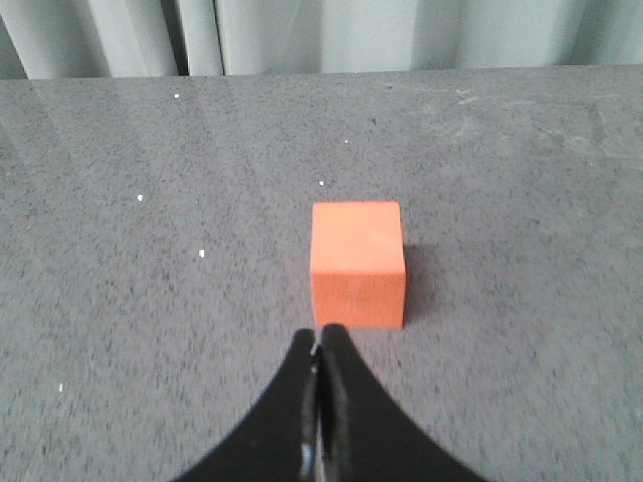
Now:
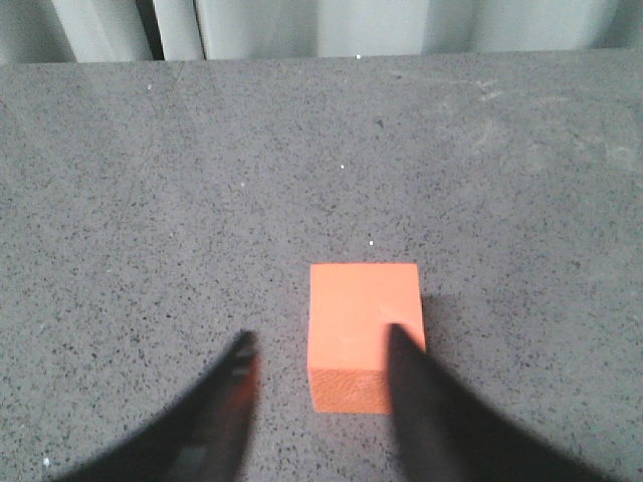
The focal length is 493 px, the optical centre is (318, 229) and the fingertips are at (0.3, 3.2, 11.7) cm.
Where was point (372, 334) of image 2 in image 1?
[362, 250]
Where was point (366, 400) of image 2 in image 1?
[357, 310]
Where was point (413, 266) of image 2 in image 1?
[396, 206]
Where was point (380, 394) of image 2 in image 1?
[368, 303]
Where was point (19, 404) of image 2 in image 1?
[68, 323]
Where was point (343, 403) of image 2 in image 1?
[339, 313]
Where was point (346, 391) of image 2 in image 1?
[341, 298]
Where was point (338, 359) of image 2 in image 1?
[334, 267]
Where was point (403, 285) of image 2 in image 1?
[388, 217]
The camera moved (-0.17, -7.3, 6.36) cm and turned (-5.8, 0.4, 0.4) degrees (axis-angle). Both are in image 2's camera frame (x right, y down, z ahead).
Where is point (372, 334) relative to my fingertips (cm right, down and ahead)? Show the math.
Match in image 1: (362, 250)
Lens distortion: small
Corrected for the turn = (362, 250) rotated by (5.8, -0.4, -0.4) degrees = (359, 200)
Disparity in y = 200 - 334 = -134 px
Pixels from centre = 200 - 229 = -29 px
Depth = (focal length · move down - pixels from centre · move ahead) / disparity = (493 · (-7.3) - (-29) · 6.36) / (-134) = (-3598.9 - (-184.44)) / (-134) = -3414.46 / (-134) = 25.5 cm
Right of the camera = (x - centre x) · depth / focal length = (372 - 318) · 25.5 / 493 = 2.8 cm
Down from the camera = (y - centre y) · depth / focal length = (334 - 229) · 25.5 / 493 = 5.4 cm
Offset = (right, down, depth) - fingertips = (2.8, 5.4, 25.5) - (0.3, 3.2, 11.7) = (2.5, 2.2, 13.8) cm
Between the fingers? no
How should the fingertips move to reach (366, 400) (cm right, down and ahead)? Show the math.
Match in image 1: (357, 310)
Lens distortion: small
Corrected for the turn = (357, 310) rotated by (5.8, -0.4, -0.4) degrees = (353, 259)
Disparity in y = 259 - 400 = -141 px
Pixels from centre = 259 - 229 = 30 px
Depth = (focal length · move down - pixels from centre · move ahead) / disparity = (493 · (-7.3) - 30 · 6.36) / (-141) = (-3598.9 - 190.8) / (-141) = -3789.7 / (-141) = 26.9 cm
Right of the camera = (x - centre x) · depth / focal length = (366 - 318) · 26.9 / 493 = 2.6 cm
Down from the camera = (y - centre y) · depth / focal length = (400 - 229) · 26.9 / 493 = 9.3 cm
Offset = (right, down, depth) - fingertips = (2.6, 9.3, 26.9) - (0.3, 3.2, 11.7) = (2.3, 6.1, 15.2) cm
Between the fingers? no
